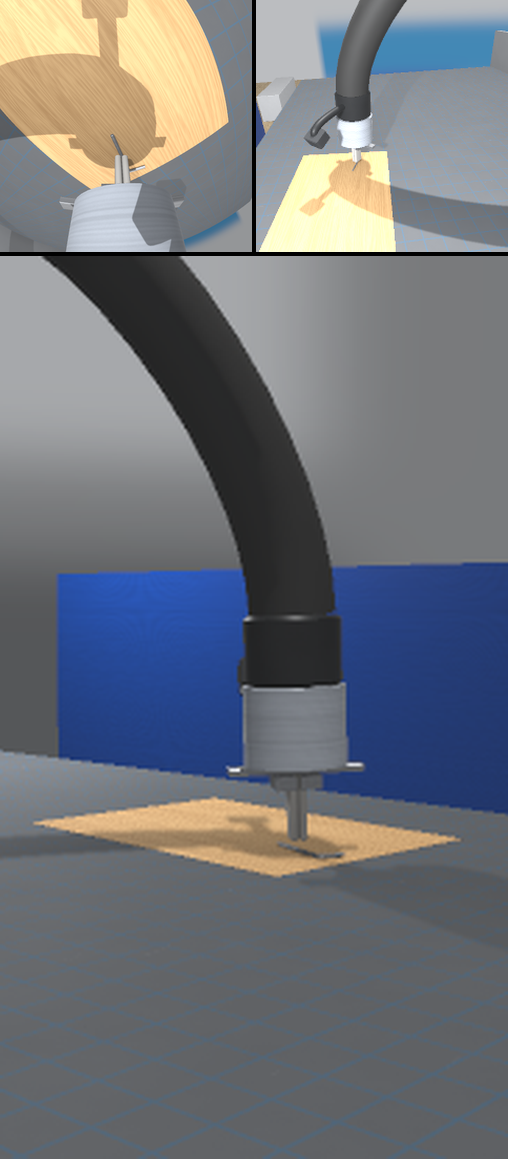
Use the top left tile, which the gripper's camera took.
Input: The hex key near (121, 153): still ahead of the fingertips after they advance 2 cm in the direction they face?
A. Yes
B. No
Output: B
